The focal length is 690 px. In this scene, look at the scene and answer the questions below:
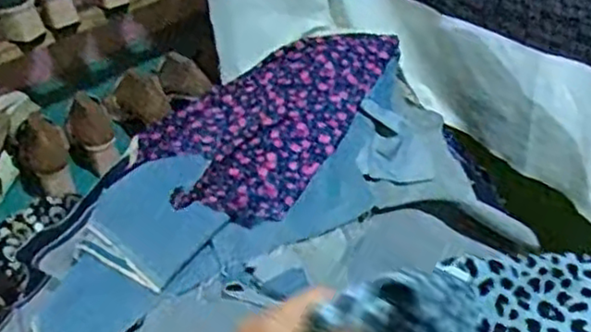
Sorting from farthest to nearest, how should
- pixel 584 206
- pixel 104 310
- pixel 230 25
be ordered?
pixel 230 25 → pixel 584 206 → pixel 104 310

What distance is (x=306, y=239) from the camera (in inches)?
33.15

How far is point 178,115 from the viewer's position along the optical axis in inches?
42.93

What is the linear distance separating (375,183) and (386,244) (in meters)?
0.083

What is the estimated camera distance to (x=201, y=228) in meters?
0.853

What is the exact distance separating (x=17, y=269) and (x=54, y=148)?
21.9 cm

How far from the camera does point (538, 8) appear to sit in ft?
3.374

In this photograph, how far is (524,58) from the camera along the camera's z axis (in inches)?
43.13

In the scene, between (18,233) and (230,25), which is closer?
(18,233)

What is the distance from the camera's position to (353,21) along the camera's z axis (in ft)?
4.314

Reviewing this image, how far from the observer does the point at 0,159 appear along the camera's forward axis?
1.152 meters

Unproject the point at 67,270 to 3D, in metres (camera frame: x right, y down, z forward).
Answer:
(-0.307, 0.140, 0.921)

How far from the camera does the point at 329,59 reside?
3.345 feet

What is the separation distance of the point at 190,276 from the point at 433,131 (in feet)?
1.307

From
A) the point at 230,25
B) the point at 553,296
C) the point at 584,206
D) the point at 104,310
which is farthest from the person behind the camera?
the point at 230,25

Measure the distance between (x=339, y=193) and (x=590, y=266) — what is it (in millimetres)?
298

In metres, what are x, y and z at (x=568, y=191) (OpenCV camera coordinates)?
(0.414, 0.039, 1.079)

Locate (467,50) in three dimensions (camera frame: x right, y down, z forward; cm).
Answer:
(29.2, -19.7, 118.4)

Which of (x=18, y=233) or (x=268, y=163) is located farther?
(x=18, y=233)

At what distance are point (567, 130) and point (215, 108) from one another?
1.738 feet

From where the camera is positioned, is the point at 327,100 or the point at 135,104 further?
the point at 135,104

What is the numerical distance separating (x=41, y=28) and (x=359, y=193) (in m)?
0.612

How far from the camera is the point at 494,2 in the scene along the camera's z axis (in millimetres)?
1089
